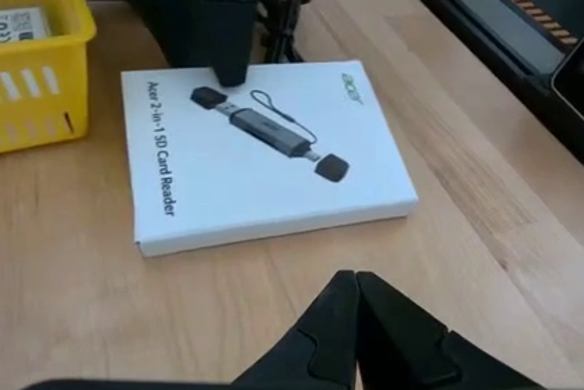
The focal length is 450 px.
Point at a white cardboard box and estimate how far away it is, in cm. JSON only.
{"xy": [224, 190], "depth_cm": 18.0}
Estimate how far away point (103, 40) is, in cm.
25.2
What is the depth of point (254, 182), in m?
0.185
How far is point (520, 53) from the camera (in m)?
0.305
